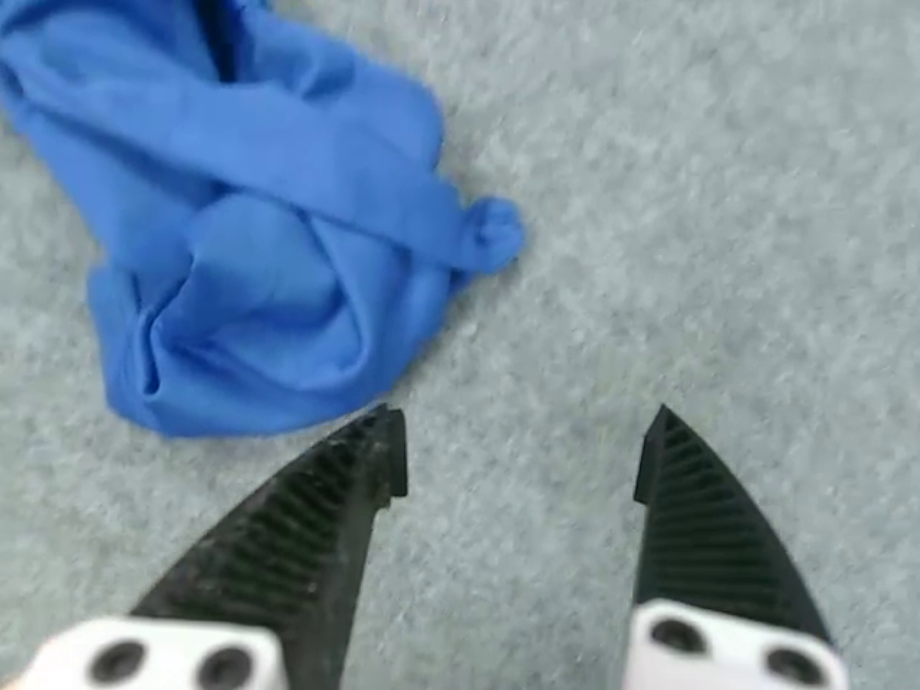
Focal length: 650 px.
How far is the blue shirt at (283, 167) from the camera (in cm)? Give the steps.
Physical size ≈ 13.1 cm
Endpoints: (94, 235), (440, 112)
Size in the image = √((440 − 94)² + (235 − 112)²) = 367 px
Distance from the camera = focal length × physical size / size in the image = 650 × 13.1 / 367 = 23.2 cm
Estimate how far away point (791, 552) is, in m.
0.322
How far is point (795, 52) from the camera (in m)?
0.305
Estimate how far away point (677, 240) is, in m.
0.295
